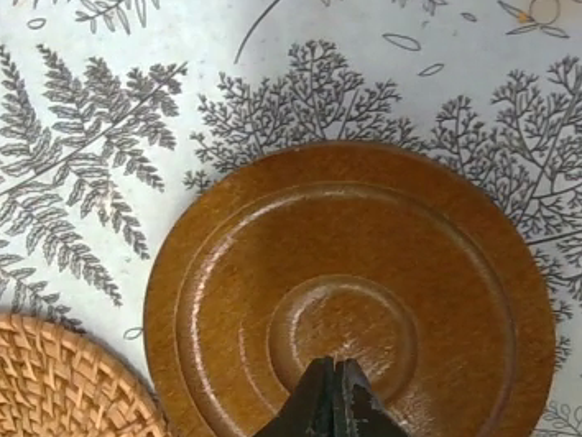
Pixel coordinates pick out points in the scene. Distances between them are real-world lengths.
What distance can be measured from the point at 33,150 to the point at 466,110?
11.7 centimetres

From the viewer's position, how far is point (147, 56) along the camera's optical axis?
6.82 inches

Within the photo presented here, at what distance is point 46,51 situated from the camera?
17.9cm

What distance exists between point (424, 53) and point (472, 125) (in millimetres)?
21

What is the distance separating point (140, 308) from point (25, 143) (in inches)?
2.18

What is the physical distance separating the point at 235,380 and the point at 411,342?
5.0 cm

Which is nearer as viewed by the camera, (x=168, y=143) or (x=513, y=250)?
(x=513, y=250)

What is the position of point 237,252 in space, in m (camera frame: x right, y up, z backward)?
(-0.014, -0.009, -0.169)

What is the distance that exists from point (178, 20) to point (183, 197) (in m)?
0.045

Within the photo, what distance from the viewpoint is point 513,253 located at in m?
0.154

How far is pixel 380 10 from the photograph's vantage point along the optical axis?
158 mm

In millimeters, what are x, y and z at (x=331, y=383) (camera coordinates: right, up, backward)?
(8, -32, -124)

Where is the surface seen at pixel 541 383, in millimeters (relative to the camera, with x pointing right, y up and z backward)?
(64, -42, -157)

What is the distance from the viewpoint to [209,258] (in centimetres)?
17.1

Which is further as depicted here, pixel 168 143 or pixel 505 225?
pixel 168 143

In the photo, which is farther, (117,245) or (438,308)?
(117,245)

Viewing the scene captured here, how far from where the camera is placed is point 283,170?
0.164 meters

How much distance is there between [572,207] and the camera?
0.157 m

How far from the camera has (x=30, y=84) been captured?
182 mm

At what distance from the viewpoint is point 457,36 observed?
15.5 centimetres

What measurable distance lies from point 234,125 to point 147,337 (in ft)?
0.206
